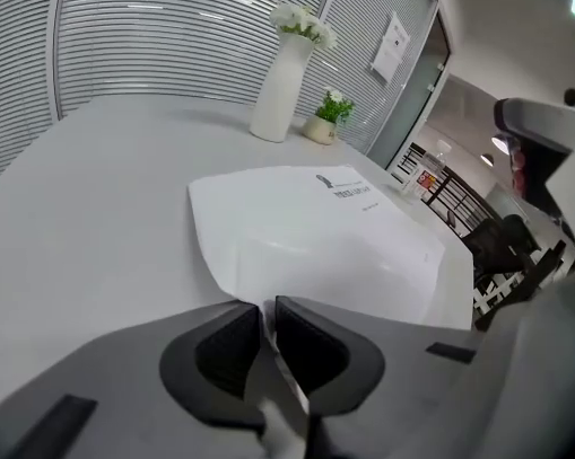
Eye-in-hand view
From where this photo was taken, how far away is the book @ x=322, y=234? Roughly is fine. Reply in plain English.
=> It's 0.19 m away.
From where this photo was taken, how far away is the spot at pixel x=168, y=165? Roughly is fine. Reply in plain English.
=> It's 0.19 m away.
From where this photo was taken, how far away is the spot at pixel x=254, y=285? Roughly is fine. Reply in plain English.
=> It's 0.13 m away.
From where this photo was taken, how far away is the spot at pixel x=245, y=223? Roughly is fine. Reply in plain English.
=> It's 0.16 m away.
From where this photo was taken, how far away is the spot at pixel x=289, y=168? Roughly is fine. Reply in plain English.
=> It's 0.27 m away.
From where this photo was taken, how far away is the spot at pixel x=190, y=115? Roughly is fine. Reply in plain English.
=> It's 0.35 m away.
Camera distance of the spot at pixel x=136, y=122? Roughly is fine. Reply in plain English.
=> 0.24 m, roughly.
